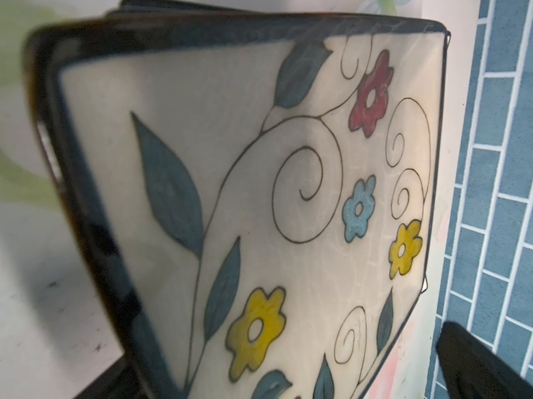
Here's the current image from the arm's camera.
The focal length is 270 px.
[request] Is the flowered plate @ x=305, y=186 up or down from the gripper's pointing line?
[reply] Up.
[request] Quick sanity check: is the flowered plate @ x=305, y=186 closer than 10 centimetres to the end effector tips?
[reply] Yes.
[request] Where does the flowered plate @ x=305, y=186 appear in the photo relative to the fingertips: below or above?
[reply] Above.
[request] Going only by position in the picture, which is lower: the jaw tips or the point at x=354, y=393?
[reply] The point at x=354, y=393.
